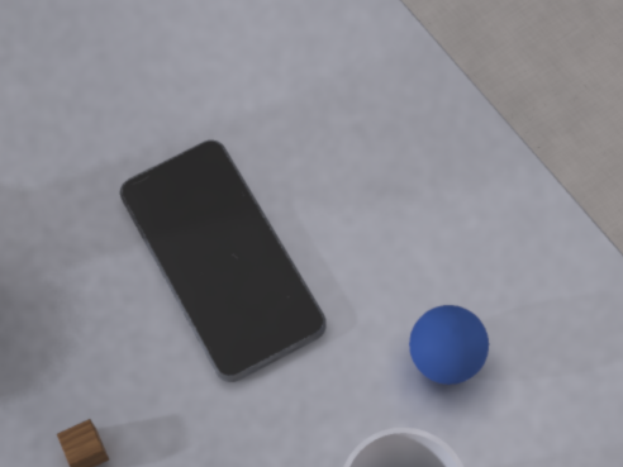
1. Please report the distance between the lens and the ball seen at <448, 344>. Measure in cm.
It's roughly 80.0 centimeters from the lens.
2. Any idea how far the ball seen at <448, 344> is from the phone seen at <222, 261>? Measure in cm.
The distance is about 15.8 centimeters.
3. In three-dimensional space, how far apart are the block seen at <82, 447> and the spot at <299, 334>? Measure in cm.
That's roughly 14.6 centimeters.
